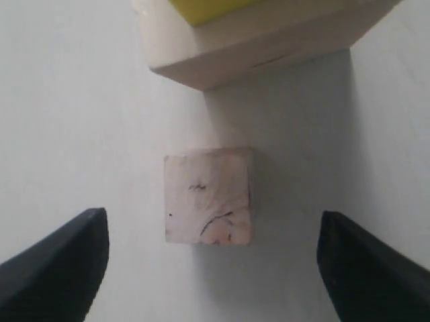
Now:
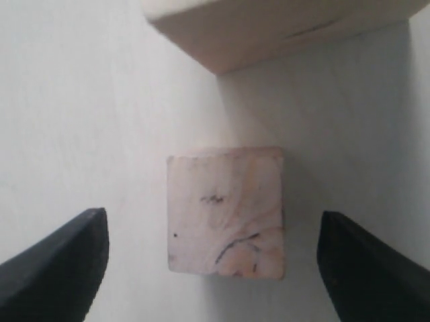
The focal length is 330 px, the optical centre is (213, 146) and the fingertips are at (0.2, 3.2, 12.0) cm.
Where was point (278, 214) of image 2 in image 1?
[246, 197]
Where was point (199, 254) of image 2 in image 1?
[188, 228]
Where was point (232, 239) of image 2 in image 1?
[212, 217]
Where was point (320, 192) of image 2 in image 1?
[285, 181]
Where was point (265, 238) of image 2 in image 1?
[236, 215]
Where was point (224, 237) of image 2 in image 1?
[207, 215]
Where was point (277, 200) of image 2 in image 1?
[245, 186]
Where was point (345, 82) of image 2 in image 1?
[301, 96]
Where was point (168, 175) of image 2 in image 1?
[164, 170]
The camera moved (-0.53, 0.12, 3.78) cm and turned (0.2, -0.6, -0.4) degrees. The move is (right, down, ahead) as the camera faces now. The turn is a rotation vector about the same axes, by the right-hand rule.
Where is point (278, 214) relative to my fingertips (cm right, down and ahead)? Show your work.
In image 1: (246, 197)
Lens distortion: small
Corrected for the turn = (246, 197) rotated by (-0.2, 0.6, 0.4) degrees = (249, 198)
Shift in x = 249 - 278 = -29 px
Pixels from centre = 249 - 213 = 36 px
Depth = (focal length × move right - pixels from centre × move ahead) / shift = (330 × (-0.53) - 36 × 3.78) / (-29) = (-174.9 - 136.08) / (-29) = -310.98 / (-29) = 10.7 cm
Right of the camera = (x - centre x) × depth / focal length = (278 - 213) × 10.7 / 330 = 2.1 cm
Down from the camera = (y - centre y) × depth / focal length = (214 - 146) × 10.7 / 330 = 2.2 cm
From the fingertips = (right, down, depth) - fingertips = (2.1, 2.2, 10.7) - (0.2, 3.2, 12.0) = (1.9, -1.0, -1.3) cm
Between the fingers? maybe
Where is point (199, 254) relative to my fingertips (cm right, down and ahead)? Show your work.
In image 1: (188, 228)
Lens distortion: small
Corrected for the turn = (188, 228) rotated by (-0.2, 0.6, 0.4) degrees = (191, 229)
Shift in y = 229 - 254 = -25 px
Pixels from centre = 229 - 146 = 83 px
Depth = (focal length × move down - pixels from centre × move ahead) / shift = (330 × 0.12 - 83 × 3.78) / (-25) = (39.6 - 313.74) / (-25) = -274.14 / (-25) = 11.0 cm
Right of the camera = (x - centre x) × depth / focal length = (199 - 213) × 11.0 / 330 = -0.5 cm
Down from the camera = (y - centre y) × depth / focal length = (254 - 146) × 11.0 / 330 = 3.6 cm
From the fingertips = (right, down, depth) - fingertips = (-0.5, 3.6, 11.0) - (0.2, 3.2, 12.0) = (-0.7, 0.4, -1.0) cm
Between the fingers? yes
